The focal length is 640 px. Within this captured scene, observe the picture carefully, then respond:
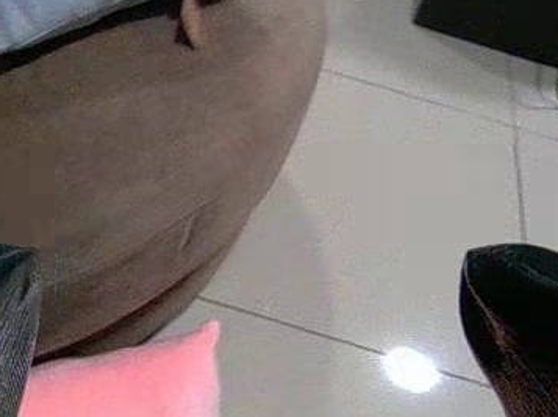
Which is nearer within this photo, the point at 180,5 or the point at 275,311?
the point at 180,5

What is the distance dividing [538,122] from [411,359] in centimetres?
58.4

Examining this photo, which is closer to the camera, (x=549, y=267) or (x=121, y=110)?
(x=549, y=267)

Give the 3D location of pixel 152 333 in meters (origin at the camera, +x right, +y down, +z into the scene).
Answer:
(-0.165, 0.161, 0.803)

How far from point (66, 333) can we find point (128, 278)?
7.7 cm

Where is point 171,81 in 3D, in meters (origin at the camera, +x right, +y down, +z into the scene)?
(-0.095, -0.109, 0.540)

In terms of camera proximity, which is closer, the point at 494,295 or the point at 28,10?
the point at 494,295

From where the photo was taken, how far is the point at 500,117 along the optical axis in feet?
4.019

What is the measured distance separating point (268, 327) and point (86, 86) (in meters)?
0.469

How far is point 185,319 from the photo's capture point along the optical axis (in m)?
0.836

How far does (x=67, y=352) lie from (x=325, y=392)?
364mm

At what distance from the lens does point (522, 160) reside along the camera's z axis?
1.167 metres

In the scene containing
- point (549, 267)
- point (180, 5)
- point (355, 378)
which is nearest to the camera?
point (549, 267)

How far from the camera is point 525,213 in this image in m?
1.091

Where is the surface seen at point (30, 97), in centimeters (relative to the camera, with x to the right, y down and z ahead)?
(-19.7, -8.8, 48.2)

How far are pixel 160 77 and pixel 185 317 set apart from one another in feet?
1.299

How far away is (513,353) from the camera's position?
94mm

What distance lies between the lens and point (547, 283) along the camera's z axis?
8.5 cm

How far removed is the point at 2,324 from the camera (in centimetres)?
8.0

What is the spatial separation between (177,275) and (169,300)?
0.111 meters

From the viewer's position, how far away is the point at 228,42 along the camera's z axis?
0.588 meters

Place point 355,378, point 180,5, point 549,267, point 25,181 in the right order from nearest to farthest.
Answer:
point 549,267 → point 25,181 → point 180,5 → point 355,378

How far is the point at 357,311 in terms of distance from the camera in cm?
91.4
